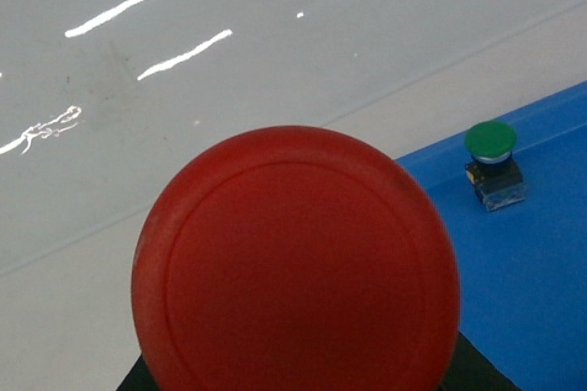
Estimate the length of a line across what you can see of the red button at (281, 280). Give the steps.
Physical size ≈ 4.3 cm
Edges: (131, 280), (459, 280)
Size in pixels = 459 − 131 = 328 px
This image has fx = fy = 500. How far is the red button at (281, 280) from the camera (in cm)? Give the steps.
Distance from the camera = focal length × physical size ÷ size in pixels = 500 × 4.3 ÷ 328 = 6.6 cm
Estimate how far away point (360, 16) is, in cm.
58.4
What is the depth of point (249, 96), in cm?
61.1
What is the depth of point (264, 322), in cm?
6.2
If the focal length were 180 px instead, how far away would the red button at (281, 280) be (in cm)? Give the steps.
Distance from the camera = focal length × physical size ÷ size in pixels = 180 × 4.3 ÷ 328 = 2.4 cm
